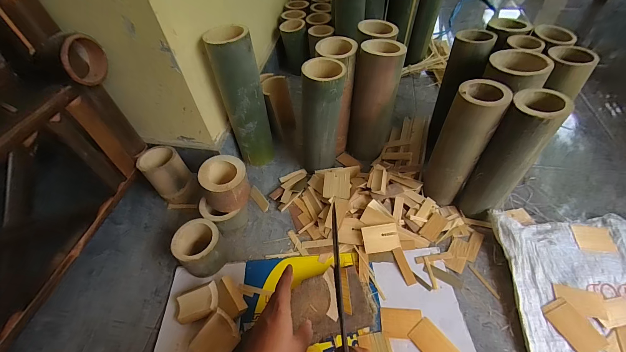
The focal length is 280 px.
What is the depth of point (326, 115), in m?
0.59
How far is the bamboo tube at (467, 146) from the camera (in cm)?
55.0
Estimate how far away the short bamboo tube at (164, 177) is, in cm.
67.4
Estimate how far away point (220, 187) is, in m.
0.54
